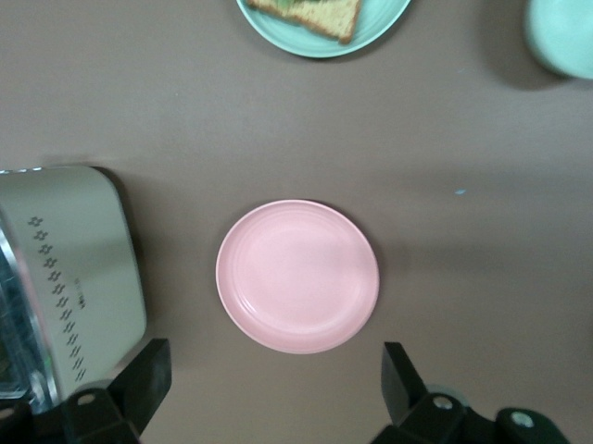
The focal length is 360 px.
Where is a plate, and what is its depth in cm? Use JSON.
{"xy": [297, 270], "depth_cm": 45.7}
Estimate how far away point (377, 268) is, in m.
0.44
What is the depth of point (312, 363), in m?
0.49
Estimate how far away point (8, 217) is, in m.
0.30
